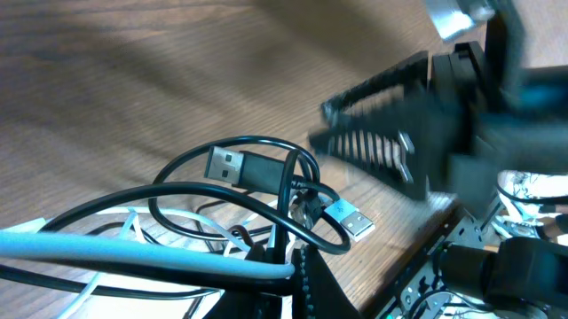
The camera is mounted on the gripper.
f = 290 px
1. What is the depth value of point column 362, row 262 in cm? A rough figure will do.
I'd estimate 37 centimetres.
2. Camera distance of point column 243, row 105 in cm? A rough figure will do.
Roughly 31 centimetres from the viewpoint.
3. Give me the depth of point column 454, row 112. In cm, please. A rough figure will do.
The camera is 12 centimetres from point column 454, row 112.
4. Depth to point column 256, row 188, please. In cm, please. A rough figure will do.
Point column 256, row 188 sits about 14 centimetres away.
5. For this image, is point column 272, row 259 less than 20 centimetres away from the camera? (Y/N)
Y
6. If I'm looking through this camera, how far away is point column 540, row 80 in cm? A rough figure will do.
The camera is 13 centimetres from point column 540, row 80.
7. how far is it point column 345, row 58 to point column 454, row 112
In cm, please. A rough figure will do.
Approximately 29 centimetres.
